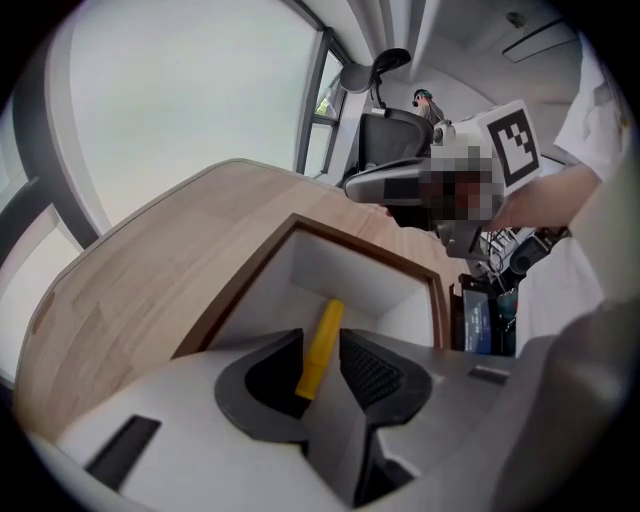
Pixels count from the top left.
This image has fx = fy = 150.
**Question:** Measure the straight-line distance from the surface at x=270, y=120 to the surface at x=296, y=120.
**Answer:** Around 38.0 centimetres.

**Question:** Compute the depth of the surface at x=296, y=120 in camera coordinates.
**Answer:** Around 111.3 centimetres.

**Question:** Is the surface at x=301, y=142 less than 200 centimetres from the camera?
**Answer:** Yes.

